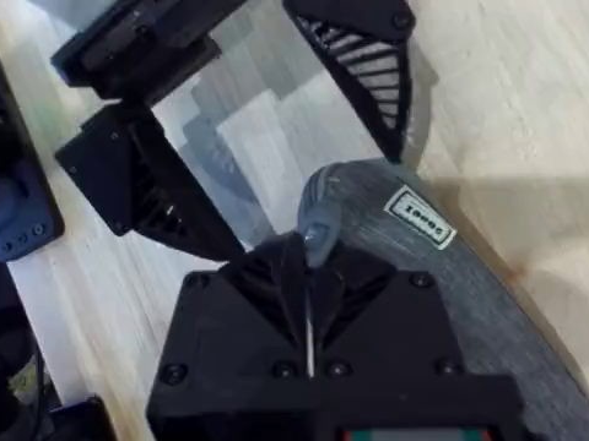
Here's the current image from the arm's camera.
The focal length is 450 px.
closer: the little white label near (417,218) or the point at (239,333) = The point at (239,333).
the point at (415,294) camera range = 16 centimetres.
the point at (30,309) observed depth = 38 centimetres.
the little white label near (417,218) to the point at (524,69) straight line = 11 centimetres.
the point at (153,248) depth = 34 centimetres.
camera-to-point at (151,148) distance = 23 centimetres.
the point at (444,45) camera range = 26 centimetres.
